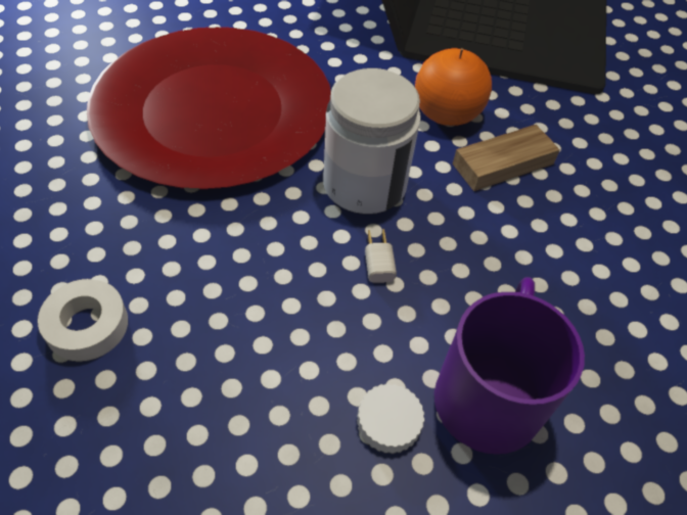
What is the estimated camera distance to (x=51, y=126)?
2.115 ft

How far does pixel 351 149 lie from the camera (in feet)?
1.75

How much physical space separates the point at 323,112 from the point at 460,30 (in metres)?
0.22

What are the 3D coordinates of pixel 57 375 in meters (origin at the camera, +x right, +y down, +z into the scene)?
(-0.217, 0.090, 0.487)

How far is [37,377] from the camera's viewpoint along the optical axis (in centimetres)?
48.5

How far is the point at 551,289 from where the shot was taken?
560 millimetres

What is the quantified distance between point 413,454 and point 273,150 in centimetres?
31.6

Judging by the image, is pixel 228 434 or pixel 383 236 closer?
pixel 228 434

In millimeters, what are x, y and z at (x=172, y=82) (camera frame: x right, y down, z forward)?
(-184, -188, 688)

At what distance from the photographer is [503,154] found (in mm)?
625

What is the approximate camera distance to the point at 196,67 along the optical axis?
0.70m

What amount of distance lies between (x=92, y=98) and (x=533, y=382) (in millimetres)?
499

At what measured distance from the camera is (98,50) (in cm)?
72.0

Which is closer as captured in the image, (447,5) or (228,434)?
(228,434)

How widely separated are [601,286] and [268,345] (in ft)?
0.96

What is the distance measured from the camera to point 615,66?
2.465 ft

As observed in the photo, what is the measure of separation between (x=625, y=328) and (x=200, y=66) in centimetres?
50.2

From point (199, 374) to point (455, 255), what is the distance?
0.24 m

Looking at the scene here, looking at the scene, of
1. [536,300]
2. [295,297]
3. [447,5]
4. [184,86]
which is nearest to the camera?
[536,300]

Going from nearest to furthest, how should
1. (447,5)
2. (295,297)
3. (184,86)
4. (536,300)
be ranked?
1. (536,300)
2. (295,297)
3. (184,86)
4. (447,5)

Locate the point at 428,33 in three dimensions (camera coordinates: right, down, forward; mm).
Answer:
(99, -260, 750)

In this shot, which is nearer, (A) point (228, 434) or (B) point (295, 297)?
(A) point (228, 434)

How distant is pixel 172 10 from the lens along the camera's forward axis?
30.39 inches
